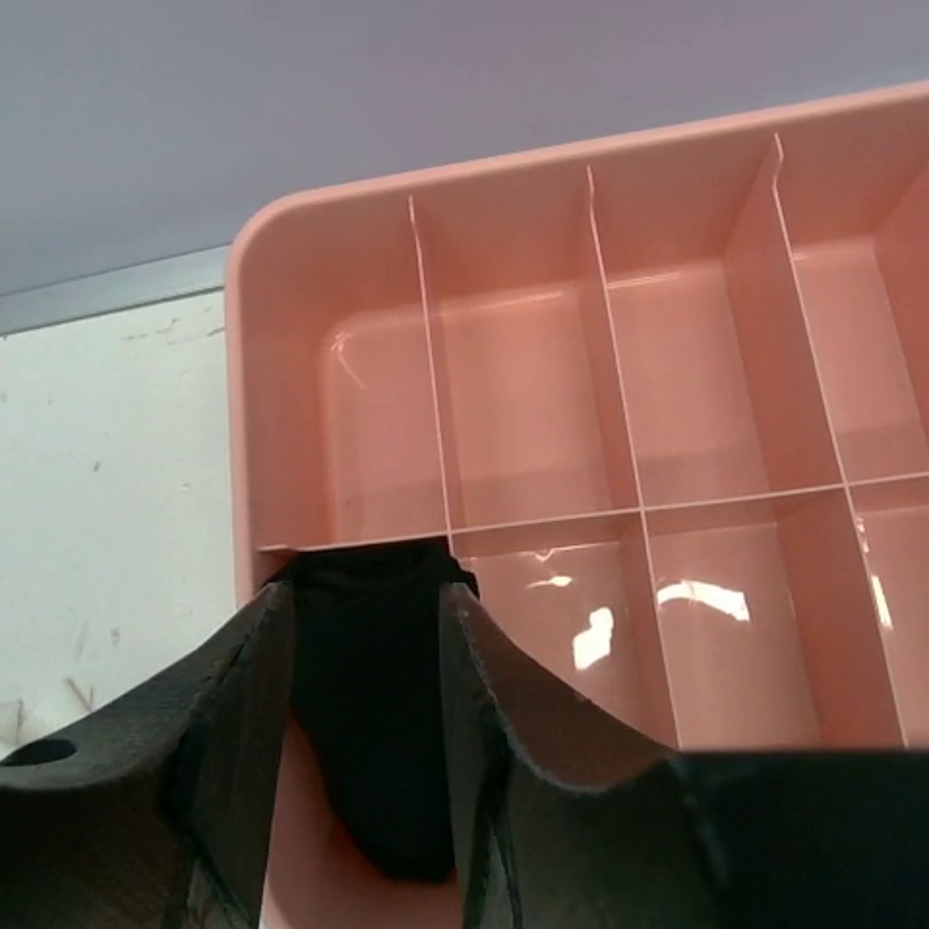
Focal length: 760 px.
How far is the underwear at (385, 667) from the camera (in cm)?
24.4
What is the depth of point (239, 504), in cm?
23.5
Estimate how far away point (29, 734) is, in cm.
31.0
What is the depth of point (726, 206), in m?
0.279
